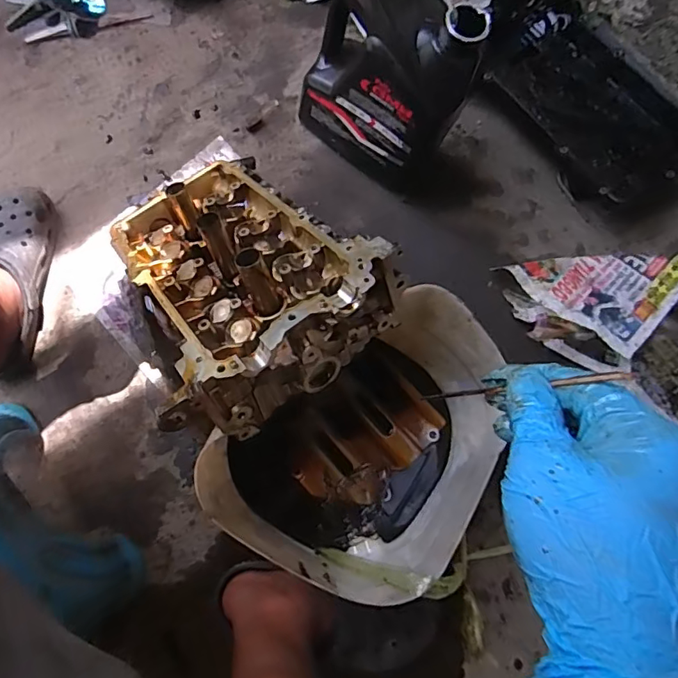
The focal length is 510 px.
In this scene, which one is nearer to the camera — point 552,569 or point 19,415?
point 552,569

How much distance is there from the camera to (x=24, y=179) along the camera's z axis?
0.70m

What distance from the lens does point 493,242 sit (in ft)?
2.62

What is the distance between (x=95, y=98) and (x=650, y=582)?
2.848 feet

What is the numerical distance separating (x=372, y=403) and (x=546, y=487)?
49.2 cm

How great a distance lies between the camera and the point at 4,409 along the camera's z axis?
616 millimetres

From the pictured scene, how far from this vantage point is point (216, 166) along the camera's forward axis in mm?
644

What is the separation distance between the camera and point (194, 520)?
0.65 metres

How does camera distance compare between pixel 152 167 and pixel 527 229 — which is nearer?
pixel 152 167

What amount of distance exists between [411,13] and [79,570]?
672mm

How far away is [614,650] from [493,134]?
0.79 metres

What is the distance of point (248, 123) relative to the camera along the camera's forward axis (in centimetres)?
76.5

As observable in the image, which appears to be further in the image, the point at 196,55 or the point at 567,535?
the point at 196,55

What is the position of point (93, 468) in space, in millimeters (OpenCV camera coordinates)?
(-319, 166, 636)

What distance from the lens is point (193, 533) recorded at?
647mm

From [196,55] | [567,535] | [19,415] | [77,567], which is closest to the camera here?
[567,535]

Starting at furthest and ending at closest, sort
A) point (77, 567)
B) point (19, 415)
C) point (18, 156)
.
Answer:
1. point (18, 156)
2. point (19, 415)
3. point (77, 567)

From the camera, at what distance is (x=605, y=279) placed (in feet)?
2.58

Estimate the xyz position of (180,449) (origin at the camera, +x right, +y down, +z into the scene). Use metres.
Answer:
(-0.210, 0.144, 0.660)

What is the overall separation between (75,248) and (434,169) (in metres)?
0.56

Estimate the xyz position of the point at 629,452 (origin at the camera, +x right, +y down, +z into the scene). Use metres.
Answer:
(0.113, 0.044, 0.219)

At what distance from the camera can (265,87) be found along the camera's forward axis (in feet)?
2.56

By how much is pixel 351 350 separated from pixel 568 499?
1.161 feet
